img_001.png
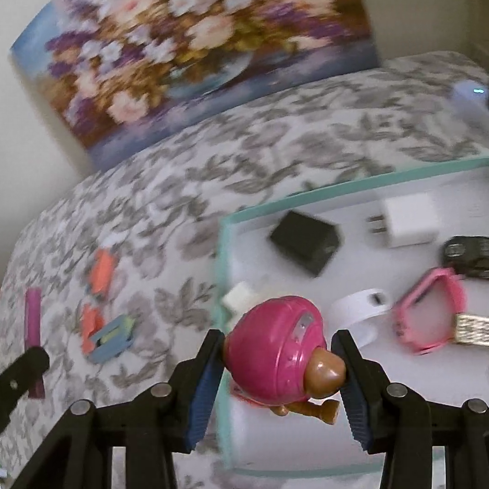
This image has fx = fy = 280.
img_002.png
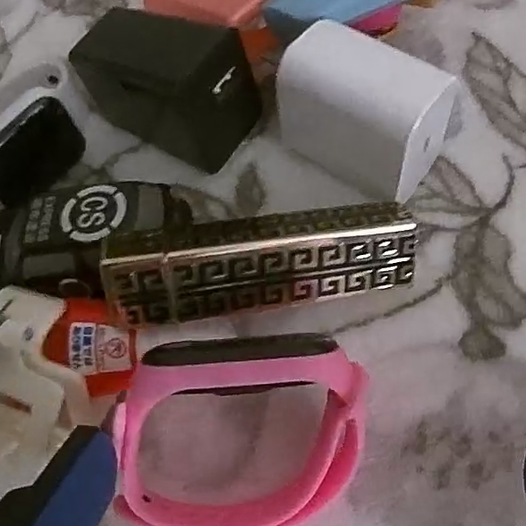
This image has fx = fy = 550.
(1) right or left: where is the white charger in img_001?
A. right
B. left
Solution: A. right
